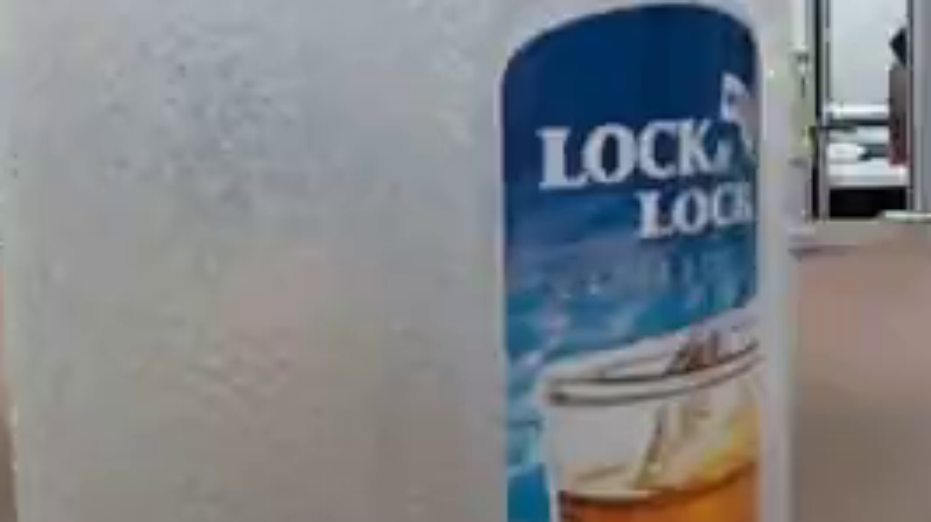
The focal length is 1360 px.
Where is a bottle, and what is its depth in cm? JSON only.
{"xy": [386, 278], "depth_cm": 11.8}
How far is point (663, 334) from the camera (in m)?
0.128
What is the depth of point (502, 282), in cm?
12.0
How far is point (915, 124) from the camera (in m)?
1.415
